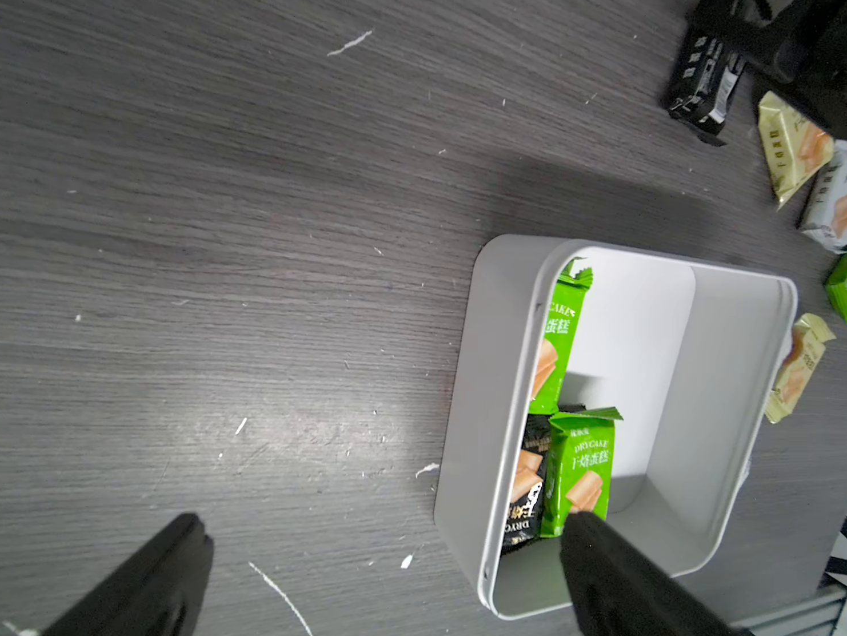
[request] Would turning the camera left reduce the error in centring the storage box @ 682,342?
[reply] no
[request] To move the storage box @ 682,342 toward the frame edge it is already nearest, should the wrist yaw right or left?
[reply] left
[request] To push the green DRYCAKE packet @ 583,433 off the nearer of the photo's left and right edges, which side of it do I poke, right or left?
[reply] left
